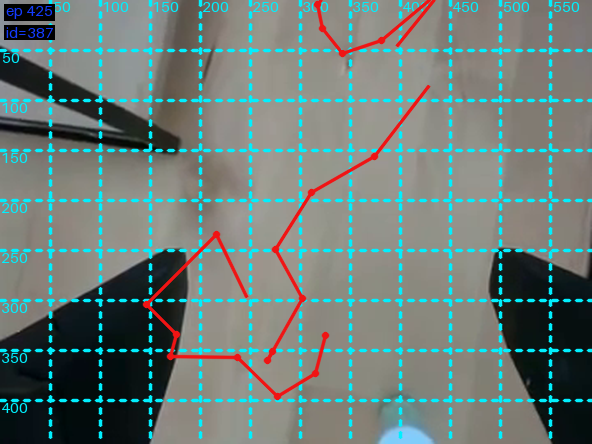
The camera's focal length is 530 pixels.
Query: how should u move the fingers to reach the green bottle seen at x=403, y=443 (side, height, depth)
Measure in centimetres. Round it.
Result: 4 cm to the right, then 13 cm down, then 8 cm forward
